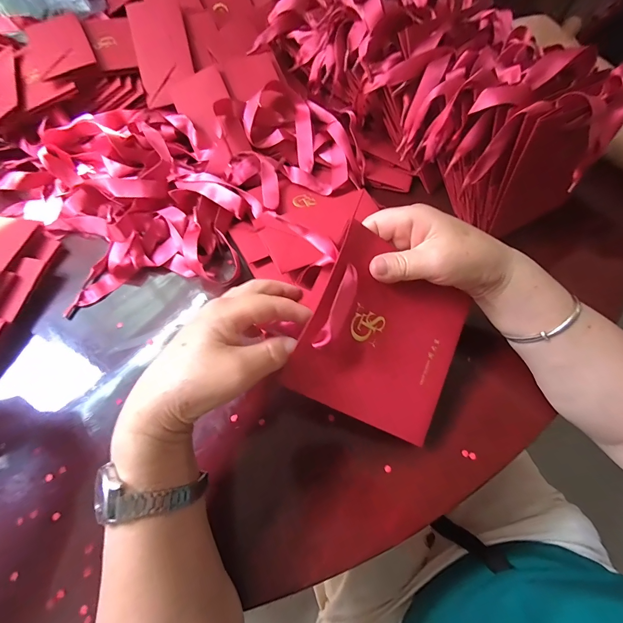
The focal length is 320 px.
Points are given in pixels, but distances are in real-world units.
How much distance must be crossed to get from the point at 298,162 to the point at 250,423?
1.049 ft

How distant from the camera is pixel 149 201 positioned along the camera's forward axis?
1.218 ft

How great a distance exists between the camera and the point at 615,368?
0.25 meters

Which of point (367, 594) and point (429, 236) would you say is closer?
point (429, 236)

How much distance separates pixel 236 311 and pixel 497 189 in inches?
11.85

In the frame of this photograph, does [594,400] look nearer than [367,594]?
Yes

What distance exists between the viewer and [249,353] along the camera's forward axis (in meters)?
0.20

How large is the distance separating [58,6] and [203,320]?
79.3 cm

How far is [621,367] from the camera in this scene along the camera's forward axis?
0.812 ft

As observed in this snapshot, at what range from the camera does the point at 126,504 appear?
0.572ft

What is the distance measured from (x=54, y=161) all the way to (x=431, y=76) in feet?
1.47

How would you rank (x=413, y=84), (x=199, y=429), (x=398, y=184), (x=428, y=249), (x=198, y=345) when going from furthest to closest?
(x=398, y=184) > (x=413, y=84) > (x=199, y=429) > (x=428, y=249) > (x=198, y=345)

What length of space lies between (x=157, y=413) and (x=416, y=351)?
199 mm

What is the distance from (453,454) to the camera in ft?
0.91

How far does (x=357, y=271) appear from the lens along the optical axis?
24.6 cm

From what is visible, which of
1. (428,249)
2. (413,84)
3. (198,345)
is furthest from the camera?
(413,84)

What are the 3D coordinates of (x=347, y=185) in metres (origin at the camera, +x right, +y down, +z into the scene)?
(0.045, -0.154, 0.390)

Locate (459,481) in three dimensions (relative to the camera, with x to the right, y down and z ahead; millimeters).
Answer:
(124, 142, 266)

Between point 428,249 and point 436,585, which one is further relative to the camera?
point 436,585

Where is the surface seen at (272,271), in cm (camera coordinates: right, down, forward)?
(-4.2, -4.3, 34.4)

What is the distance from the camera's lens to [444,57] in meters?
0.35

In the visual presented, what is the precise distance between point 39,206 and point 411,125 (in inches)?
18.24

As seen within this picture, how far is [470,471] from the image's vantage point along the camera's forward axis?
0.883 ft
